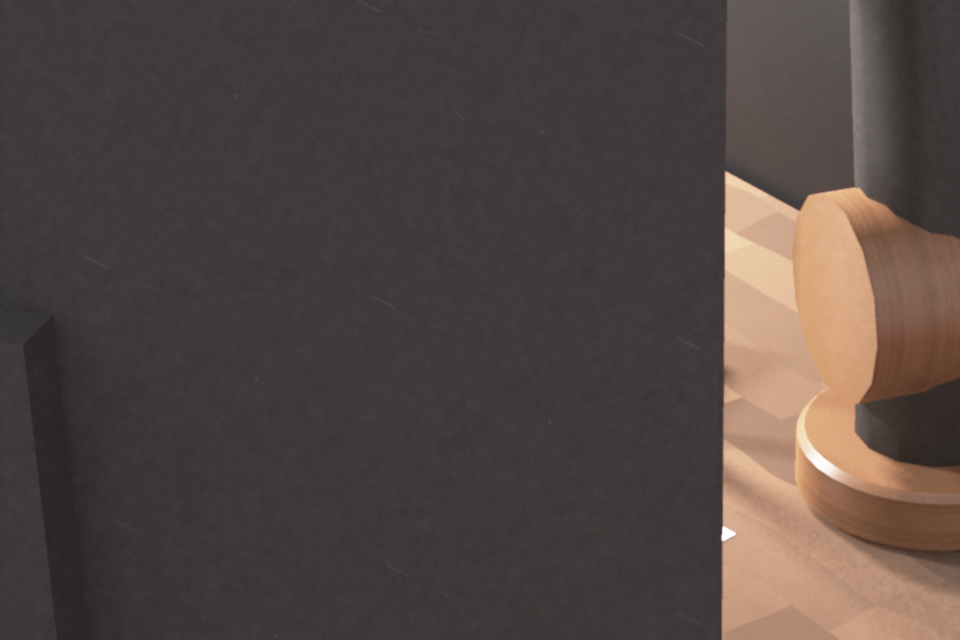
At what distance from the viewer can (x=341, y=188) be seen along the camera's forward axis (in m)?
1.103

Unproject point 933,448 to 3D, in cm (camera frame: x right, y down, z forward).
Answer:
(22.7, 6.4, 152.0)

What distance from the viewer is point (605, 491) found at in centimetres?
112.5

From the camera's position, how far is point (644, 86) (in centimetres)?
104.2

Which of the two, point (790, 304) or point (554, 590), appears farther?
point (790, 304)

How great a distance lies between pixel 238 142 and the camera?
3.638 ft

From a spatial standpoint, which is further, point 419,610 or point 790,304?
point 790,304

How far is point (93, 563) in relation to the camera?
4.021ft

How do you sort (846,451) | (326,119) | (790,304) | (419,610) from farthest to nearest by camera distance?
(790,304), (846,451), (419,610), (326,119)

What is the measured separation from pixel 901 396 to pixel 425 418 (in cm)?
44.1

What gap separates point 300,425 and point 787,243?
72.2cm

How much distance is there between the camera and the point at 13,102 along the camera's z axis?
1135mm

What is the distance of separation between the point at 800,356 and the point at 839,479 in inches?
7.46

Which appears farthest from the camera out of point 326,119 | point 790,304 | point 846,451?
point 790,304

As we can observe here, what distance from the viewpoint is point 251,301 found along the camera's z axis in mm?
1140

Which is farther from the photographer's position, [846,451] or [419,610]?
[846,451]

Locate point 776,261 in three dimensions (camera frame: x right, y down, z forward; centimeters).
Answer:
(17.7, -3.5, 180.9)

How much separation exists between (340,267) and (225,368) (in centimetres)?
7.1

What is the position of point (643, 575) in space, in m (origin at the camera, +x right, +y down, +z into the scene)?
(0.061, 0.096, 1.137)

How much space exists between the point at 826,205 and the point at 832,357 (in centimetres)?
8.0

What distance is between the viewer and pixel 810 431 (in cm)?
156.1

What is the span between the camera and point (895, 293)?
145.8cm

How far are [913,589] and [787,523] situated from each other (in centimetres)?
8.5
